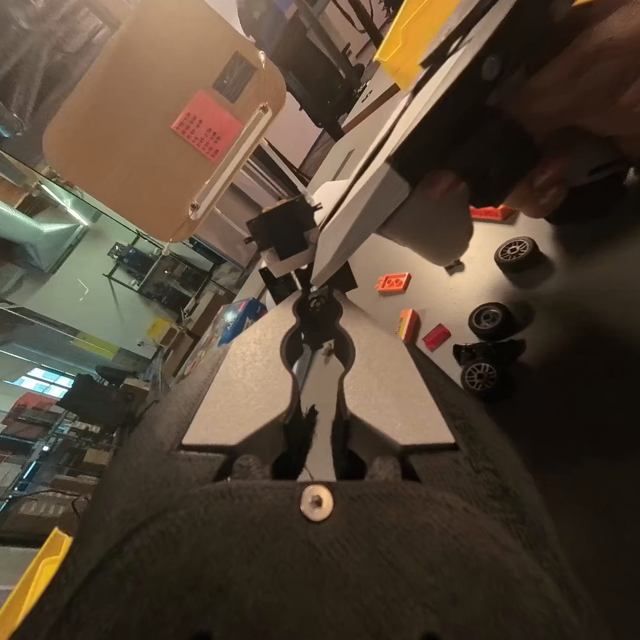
The camera sees the assembly near <277, 235> at a depth of 5.2 inches.
From the viewpoint of this photo, pixel <422, 340> is 7.0 inches away.
Seen from the camera, pixel <12, 166> lies at a depth of 102.6 inches.
The photo places pixel <469, 82> at a depth of 3.2 inches.
The distance between the lens and pixel <560, 172> is 4.8 inches.
The camera is separated from pixel <1, 107> by 86.0 inches.
The range from the camera to pixel <323, 52> is 96.1 inches.
